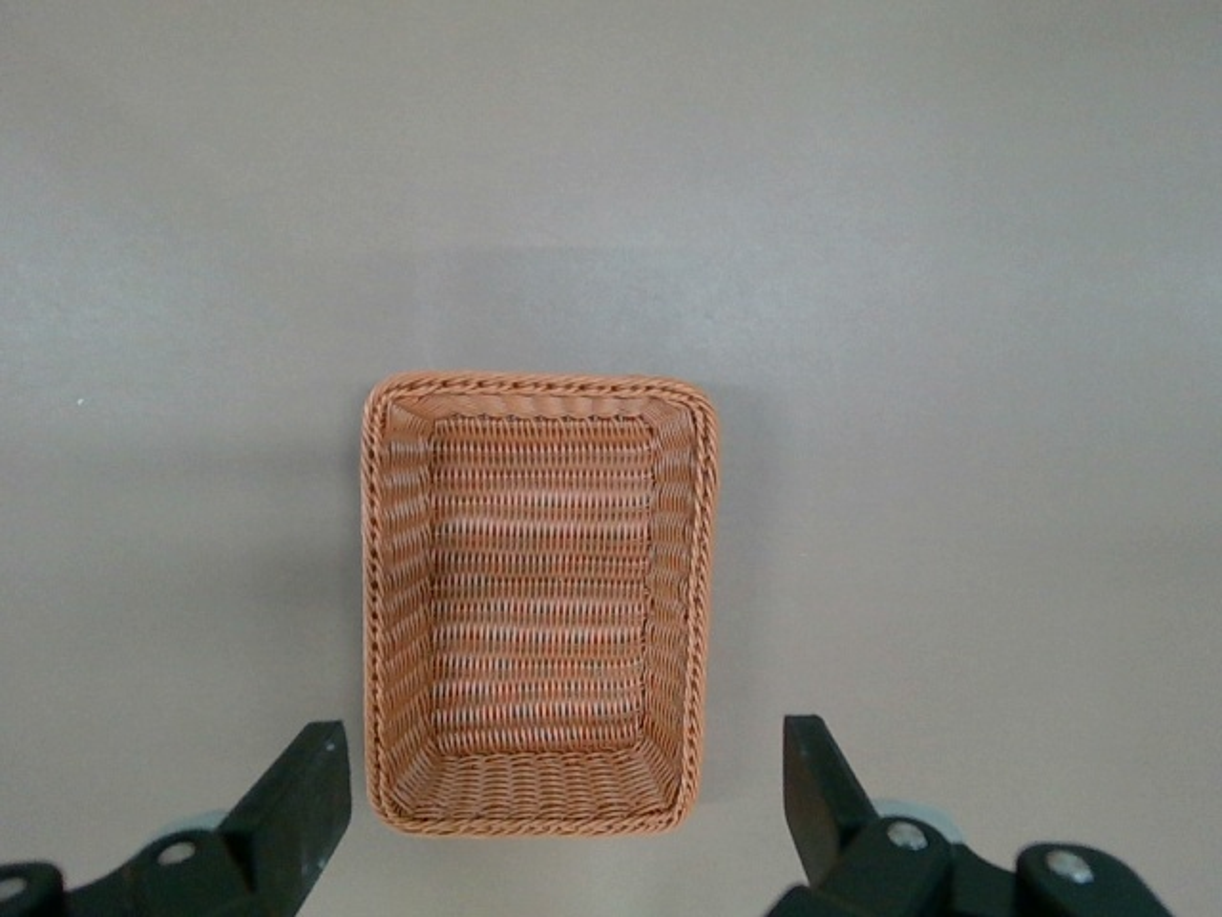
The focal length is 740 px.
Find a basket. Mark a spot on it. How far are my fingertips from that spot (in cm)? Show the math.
Where the fingertips would meet: pixel (566, 730), depth: about 16.4 cm
Basket: pixel (537, 507), depth: about 57.2 cm
Forward = object depth - fingertip depth = 57.2 - 16.4 = 40.8 cm
Right of the fingertips: about -4.9 cm
Down from the fingertips: about -2.5 cm
Distance = sqrt(forward^2 + right^2 + down^2) = sqrt(40.8^2 + (-4.9)^2 + (-2.5)^2) = 41.2 cm
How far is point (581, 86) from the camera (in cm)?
53.4
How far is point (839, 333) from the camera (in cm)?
56.7
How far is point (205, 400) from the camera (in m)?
0.551
